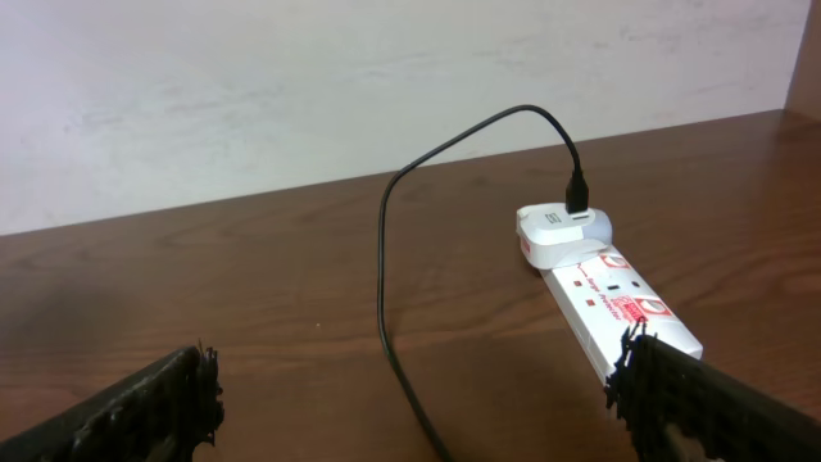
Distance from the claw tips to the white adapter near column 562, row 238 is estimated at 0.28 metres.
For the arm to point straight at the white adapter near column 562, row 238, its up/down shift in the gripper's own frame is 0.08 metres down.
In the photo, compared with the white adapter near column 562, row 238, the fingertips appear lower.
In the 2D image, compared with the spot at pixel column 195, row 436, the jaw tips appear higher.
